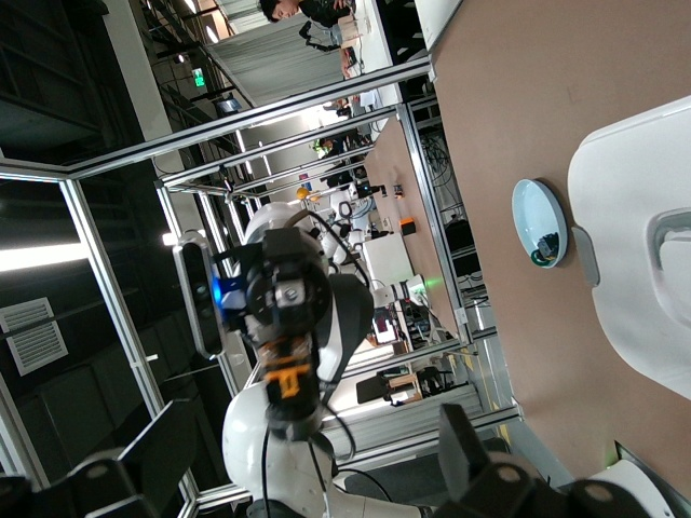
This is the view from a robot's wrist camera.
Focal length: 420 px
estimated 3D distance, the spot at pixel <567, 160> to the spot at pixel <564, 273> (m): 0.236
distance camera to the spot at pixel <567, 160> (m): 0.698
closest to lens, the spot at pixel <122, 311> or the spot at pixel <486, 164>: spot at pixel <486, 164>
farther of the spot at pixel <661, 368> and the spot at pixel <542, 344>: spot at pixel <542, 344>
